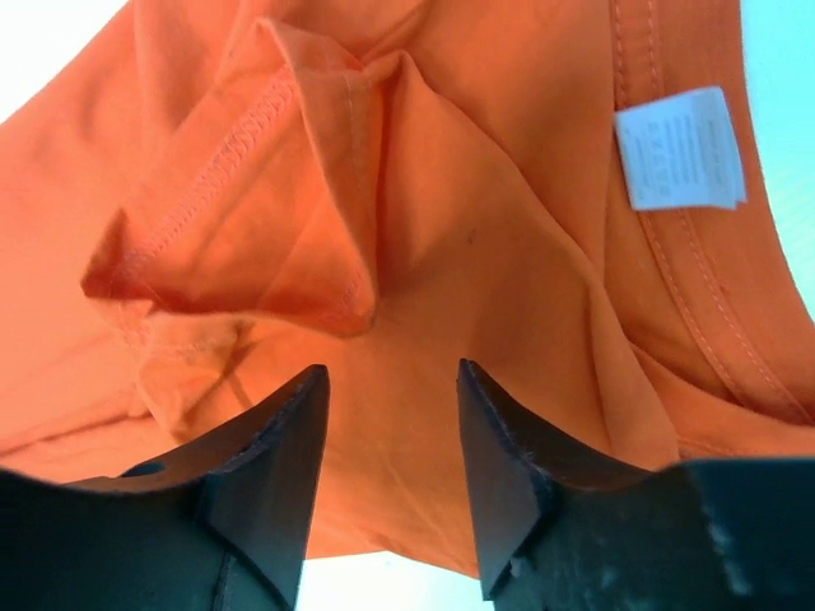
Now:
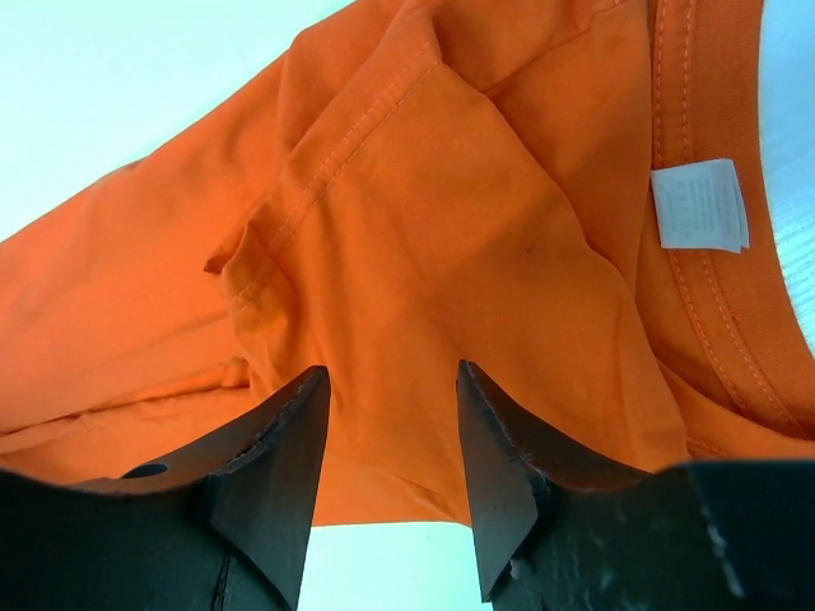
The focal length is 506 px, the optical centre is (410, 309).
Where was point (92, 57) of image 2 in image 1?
out of view
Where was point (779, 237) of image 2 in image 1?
[772, 185]
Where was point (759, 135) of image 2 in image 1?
[743, 57]
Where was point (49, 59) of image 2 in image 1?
out of view
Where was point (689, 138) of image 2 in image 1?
[658, 66]
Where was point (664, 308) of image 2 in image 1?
[638, 283]
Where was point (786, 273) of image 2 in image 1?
[781, 229]
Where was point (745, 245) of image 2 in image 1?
[740, 196]
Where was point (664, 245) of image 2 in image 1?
[635, 205]
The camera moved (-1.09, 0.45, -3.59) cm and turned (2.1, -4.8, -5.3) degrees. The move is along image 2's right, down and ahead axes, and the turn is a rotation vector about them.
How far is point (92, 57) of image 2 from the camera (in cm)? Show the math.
Same point in image 1: out of view, so can't triangulate
Depth by eye ≈ 23.9 cm
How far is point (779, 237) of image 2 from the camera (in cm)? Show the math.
Same point in image 1: (772, 185)
Lens distortion: small
Corrected for the turn = (772, 185) rotated by (-2.1, 4.8, 5.3) degrees = (847, 235)
Disparity in x = 847 − 779 = 68 px
Pixels from centre = 847 − 410 = 437 px
Depth = (focal length × move right − pixels from centre × move ahead) ÷ disparity = (506 × (-1.09) − 437 × (-3.59)) ÷ 68 = (-551.54 − (-1568.83)) ÷ 68 = 1017.29 ÷ 68 = 15.0 cm
